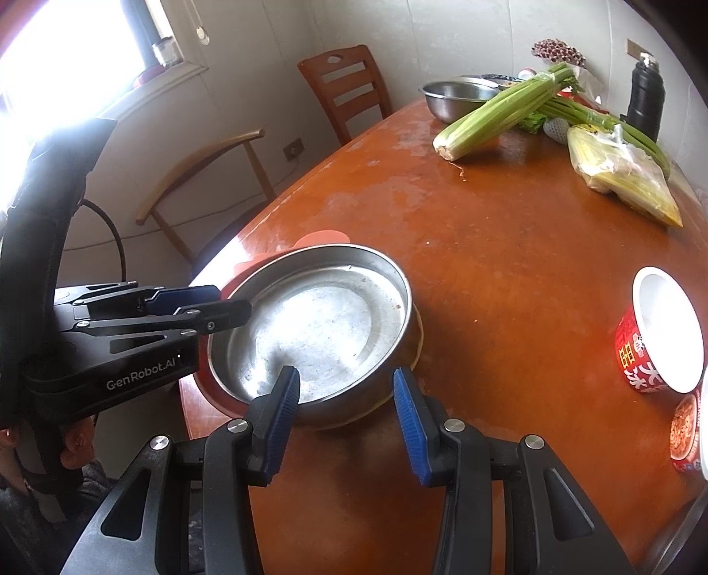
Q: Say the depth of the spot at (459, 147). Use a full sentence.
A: The distance between the camera and the spot at (459, 147) comes out to 28.8 centimeters.
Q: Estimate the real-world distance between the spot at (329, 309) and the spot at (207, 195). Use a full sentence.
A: The spot at (329, 309) and the spot at (207, 195) sit about 88.8 centimeters from each other.
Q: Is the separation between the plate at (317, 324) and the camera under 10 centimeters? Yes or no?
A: No
